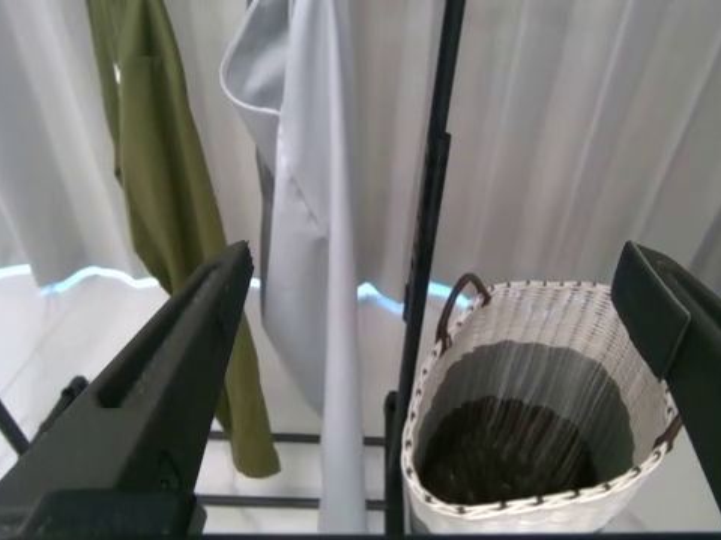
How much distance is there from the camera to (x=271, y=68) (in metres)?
0.384

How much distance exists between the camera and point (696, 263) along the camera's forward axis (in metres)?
1.386

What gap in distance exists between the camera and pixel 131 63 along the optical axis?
0.507 metres

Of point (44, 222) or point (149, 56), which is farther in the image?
point (44, 222)

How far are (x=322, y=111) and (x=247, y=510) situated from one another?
0.853 meters

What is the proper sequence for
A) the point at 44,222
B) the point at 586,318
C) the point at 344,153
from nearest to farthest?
the point at 344,153, the point at 586,318, the point at 44,222

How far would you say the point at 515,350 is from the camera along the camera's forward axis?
924 mm

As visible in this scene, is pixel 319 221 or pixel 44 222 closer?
pixel 319 221

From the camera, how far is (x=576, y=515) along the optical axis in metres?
0.523

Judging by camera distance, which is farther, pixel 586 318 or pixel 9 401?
pixel 9 401

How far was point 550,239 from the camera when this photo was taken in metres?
1.352

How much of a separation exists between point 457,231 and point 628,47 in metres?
0.607

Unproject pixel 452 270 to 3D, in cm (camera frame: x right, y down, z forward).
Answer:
(28.3, 0.2, 145.0)

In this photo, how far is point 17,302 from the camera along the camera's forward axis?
137.0 cm

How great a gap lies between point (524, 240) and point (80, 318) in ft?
4.078

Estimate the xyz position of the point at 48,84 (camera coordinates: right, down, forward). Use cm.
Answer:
(-73.3, -43.9, 118.6)

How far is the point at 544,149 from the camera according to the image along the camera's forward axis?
1185mm

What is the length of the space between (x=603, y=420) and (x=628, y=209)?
0.685 metres

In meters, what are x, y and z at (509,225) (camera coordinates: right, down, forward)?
(0.424, -0.125, 1.337)

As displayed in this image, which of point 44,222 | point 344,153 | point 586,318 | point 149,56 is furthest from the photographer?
point 44,222

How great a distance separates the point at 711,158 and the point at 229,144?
1250mm

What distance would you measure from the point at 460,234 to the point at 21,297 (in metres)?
1.229

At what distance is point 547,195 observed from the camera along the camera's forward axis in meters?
1.266
